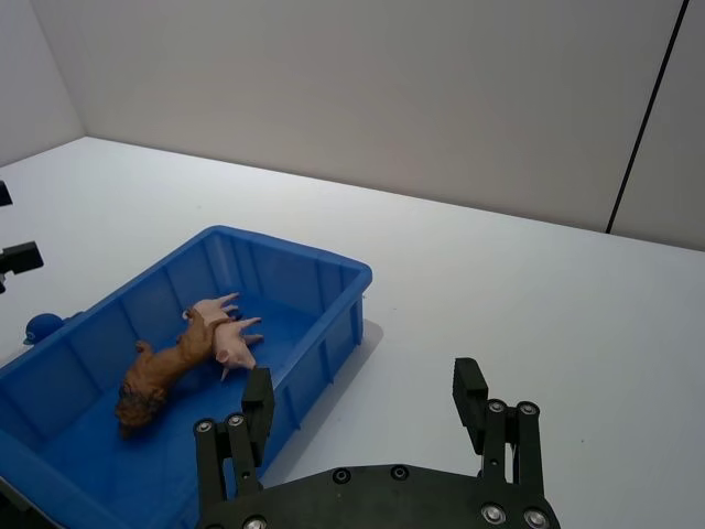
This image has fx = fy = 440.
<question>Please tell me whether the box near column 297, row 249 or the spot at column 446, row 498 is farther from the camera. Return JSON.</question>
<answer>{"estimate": "box near column 297, row 249"}</answer>
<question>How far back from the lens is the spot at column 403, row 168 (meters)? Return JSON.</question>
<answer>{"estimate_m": 0.585}</answer>
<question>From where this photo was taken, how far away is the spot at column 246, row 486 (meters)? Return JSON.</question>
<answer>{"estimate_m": 0.122}</answer>
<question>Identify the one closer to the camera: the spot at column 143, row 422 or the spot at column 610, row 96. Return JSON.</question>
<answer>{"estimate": "spot at column 143, row 422"}</answer>
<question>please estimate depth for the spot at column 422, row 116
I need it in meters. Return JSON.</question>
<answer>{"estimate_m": 0.533}</answer>
